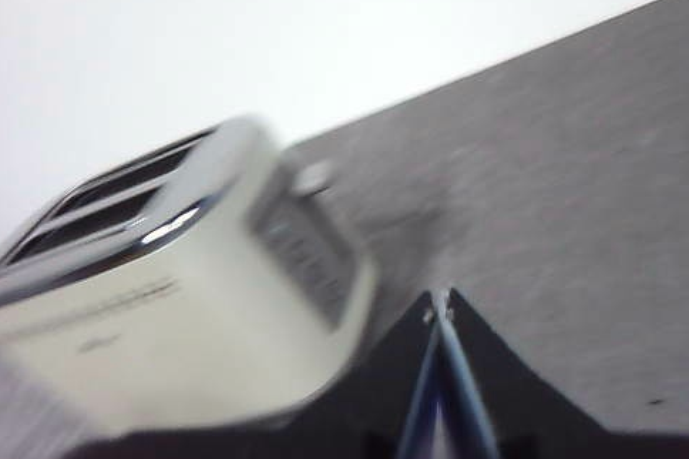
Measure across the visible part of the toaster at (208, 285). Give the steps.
Physical size ≈ 24.3 cm
Edge pixels: (19, 371), (338, 227)
Size in pixels = √((338 - 19)² + (371 - 227)²) = 350 px
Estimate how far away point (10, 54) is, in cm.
89.3
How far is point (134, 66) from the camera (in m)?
0.875
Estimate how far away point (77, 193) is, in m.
0.512
